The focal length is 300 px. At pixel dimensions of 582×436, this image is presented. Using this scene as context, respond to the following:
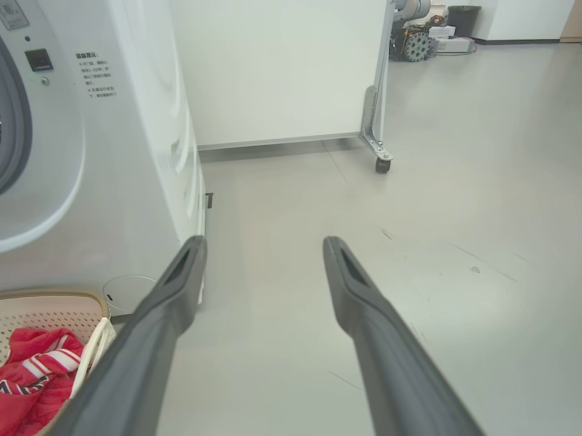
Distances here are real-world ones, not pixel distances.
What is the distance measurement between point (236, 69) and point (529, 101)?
147.7 cm

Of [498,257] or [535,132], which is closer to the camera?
[498,257]

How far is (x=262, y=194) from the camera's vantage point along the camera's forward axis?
94.2 cm

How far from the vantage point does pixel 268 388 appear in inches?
18.18

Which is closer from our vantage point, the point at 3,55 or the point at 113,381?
the point at 113,381

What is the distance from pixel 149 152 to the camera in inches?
14.07

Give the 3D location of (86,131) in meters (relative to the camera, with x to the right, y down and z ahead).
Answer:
(-0.240, -0.103, 0.324)

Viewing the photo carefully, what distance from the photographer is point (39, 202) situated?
0.371 metres

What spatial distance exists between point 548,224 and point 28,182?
1.106 meters

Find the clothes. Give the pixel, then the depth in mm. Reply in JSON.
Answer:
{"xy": [28, 375], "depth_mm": 338}

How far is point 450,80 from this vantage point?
1.947 meters

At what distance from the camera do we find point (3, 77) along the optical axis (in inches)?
11.28

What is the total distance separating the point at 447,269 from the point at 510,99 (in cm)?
139.6

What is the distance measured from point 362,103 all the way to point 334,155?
195mm

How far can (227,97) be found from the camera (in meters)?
0.954

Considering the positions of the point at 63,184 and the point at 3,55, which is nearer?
the point at 3,55

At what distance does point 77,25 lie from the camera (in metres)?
0.271

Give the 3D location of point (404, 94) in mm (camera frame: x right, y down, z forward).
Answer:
(615, -678, 1748)
